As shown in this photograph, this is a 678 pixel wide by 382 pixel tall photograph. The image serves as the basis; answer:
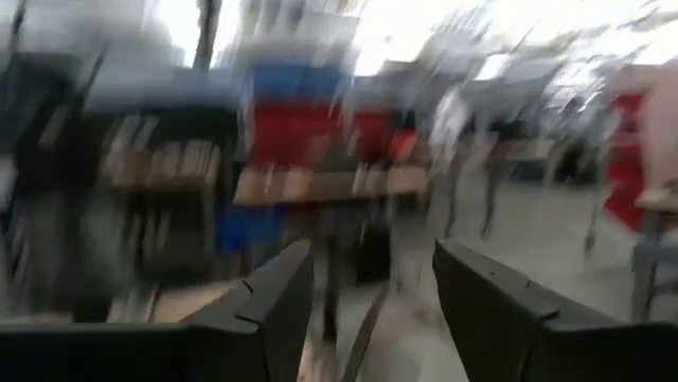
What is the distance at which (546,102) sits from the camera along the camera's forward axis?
13.502 feet

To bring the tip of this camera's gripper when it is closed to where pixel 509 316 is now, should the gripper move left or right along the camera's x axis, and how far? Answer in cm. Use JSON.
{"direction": "right", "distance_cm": 2.2}

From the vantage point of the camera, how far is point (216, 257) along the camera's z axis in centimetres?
279.1

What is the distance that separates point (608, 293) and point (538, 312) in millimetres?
3263

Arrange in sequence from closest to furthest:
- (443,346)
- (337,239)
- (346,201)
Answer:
(443,346) < (337,239) < (346,201)

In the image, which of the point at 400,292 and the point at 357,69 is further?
the point at 357,69

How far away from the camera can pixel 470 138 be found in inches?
154.86

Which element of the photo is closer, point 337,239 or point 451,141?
point 337,239

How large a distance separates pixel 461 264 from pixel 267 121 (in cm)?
356.9

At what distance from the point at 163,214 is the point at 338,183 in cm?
153.4

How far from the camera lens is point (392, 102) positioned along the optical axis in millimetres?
3804

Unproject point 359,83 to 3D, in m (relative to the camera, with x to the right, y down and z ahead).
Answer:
(0.212, -1.186, 3.727)

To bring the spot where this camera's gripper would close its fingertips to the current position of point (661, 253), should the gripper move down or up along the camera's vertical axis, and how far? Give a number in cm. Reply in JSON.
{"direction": "down", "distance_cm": 33.1}

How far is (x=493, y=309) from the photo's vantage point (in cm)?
7.1

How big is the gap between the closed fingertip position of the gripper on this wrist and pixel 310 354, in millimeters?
569

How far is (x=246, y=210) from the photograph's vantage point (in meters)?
3.114

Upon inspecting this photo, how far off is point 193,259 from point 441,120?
2.911 m

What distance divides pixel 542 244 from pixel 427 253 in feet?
4.252

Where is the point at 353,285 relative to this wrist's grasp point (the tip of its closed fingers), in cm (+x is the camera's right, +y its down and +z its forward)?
(9.0, 70.2, 250.4)

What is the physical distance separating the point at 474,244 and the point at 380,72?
7.122ft

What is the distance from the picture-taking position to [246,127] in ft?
11.289

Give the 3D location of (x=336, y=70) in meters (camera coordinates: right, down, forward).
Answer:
(-0.042, -1.307, 3.672)

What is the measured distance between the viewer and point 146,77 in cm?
325.3

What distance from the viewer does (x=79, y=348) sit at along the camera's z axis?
0.111ft

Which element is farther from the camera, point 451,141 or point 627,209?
point 451,141

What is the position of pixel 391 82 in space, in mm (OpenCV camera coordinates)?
(572, -1222, 3801)

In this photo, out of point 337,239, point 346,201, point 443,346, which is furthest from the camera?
point 346,201
